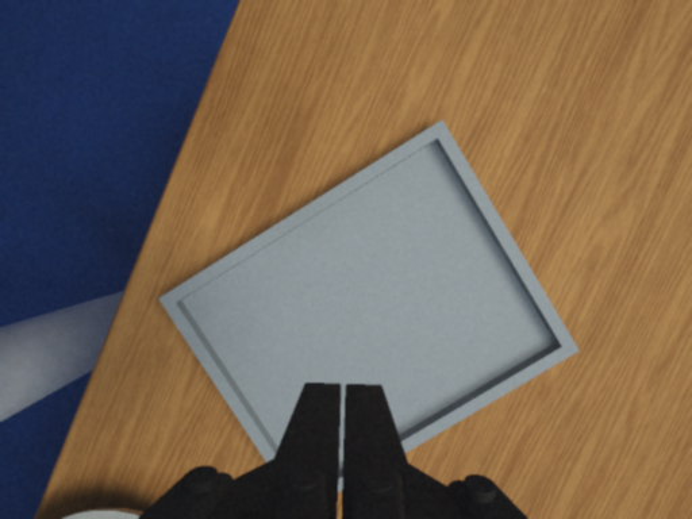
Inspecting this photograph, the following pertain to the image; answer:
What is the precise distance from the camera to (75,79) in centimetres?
103.7

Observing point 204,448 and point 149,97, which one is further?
point 149,97

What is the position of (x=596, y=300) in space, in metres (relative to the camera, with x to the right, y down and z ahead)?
(0.158, 0.026, 0.275)

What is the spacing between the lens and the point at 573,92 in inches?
10.43

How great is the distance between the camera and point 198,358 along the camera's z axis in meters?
0.280

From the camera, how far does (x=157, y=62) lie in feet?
3.386

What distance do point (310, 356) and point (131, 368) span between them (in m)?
0.116

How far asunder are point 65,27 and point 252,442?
116.4 cm

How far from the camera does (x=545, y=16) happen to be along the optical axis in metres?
0.262

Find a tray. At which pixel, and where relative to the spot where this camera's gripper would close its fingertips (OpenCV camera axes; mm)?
(376, 302), offset (20, -14, 163)

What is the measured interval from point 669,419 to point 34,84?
52.04 inches

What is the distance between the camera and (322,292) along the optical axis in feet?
0.896

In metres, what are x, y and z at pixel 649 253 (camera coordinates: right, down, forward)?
(0.189, -0.004, 0.272)

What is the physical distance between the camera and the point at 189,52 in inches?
40.52

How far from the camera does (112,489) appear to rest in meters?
0.288

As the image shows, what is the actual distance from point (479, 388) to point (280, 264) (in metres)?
0.148

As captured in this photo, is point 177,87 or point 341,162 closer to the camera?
point 341,162
